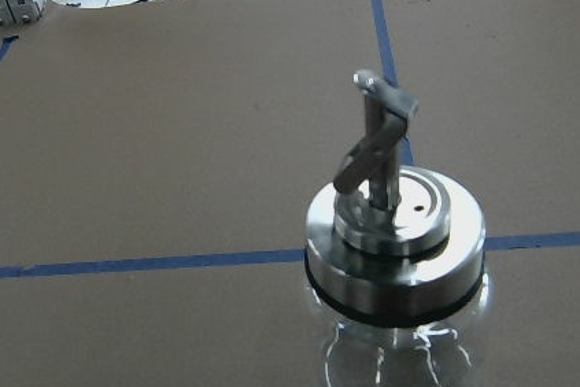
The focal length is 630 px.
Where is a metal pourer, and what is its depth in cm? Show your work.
Pixel: (394, 253)
Edge pixels: (330, 184), (483, 236)
Size in the image = sqrt((483 - 330)^2 + (236 - 184)^2) = 162 px
Physical size ≈ 4.4 cm
Distance from the camera = focal length * physical size / size in the image = 630 * 4.4 / 162 = 17.1 cm
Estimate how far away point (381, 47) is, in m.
0.57
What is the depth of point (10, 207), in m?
0.48
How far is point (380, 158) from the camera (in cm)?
16.5
